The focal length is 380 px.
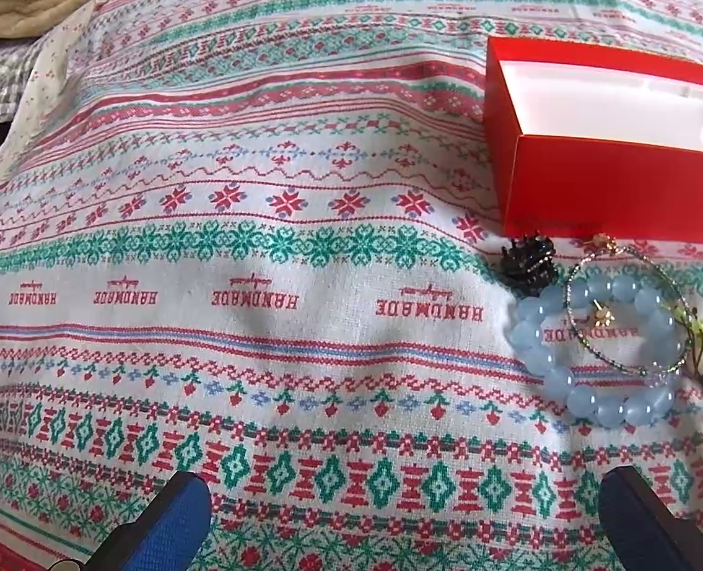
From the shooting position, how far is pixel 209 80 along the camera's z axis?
0.313 metres

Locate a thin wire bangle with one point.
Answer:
(623, 313)

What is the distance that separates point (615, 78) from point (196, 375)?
0.835ft

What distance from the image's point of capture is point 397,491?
13.2 cm

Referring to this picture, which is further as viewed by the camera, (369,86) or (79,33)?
(79,33)

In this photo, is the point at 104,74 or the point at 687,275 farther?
the point at 104,74

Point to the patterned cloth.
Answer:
(282, 386)

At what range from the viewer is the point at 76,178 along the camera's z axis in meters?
0.263

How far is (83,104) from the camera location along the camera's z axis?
1.132 ft

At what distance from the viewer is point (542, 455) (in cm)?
13.5

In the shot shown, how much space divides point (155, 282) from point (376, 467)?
0.131 metres

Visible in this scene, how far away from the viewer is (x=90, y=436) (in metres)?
0.164

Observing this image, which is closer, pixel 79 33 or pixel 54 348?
pixel 54 348

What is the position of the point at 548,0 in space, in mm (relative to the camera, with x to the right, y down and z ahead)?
(164, -263, 319)

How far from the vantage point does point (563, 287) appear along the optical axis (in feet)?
0.566

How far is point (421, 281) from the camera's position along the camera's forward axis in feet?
0.573

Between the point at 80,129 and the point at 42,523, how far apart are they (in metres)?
0.290

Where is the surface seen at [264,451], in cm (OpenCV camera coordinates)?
(-3.2, 5.8, 15.1)

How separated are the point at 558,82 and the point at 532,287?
0.116 metres
